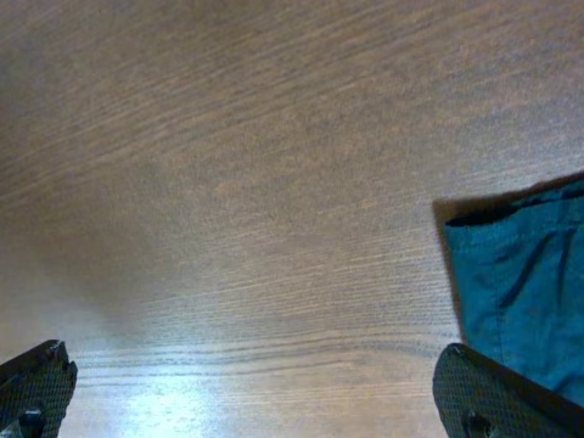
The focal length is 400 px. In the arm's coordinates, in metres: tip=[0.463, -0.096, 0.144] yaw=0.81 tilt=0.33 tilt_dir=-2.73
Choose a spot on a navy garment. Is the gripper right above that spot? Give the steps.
Navy garment: pixel (550, 251)
Spot straight below the gripper: (332, 204)
Error right in the image ≈ 0.111 m
Error up in the image ≈ -0.012 m
Image right, in the arm's axes = (cos(yaw), sin(yaw)) = (cos(0.81), sin(0.81)) = (0.689, 0.724)
Image up, in the arm's axes = (-sin(yaw), cos(yaw)) = (-0.724, 0.689)
Move = error right · image right + error up · image up = 0.111 · (0.689, 0.724) + (-0.012) · (-0.724, 0.689) = (0.085, 0.072) m
Goal = tip + move = (0.463, -0.096) + (0.085, 0.072) = (0.548, -0.024) m
Length of the move = √(0.085² + 0.072²) = 0.111 m
Lined up (within 0.02 m)? 0.111 ≥ 0.02, so no
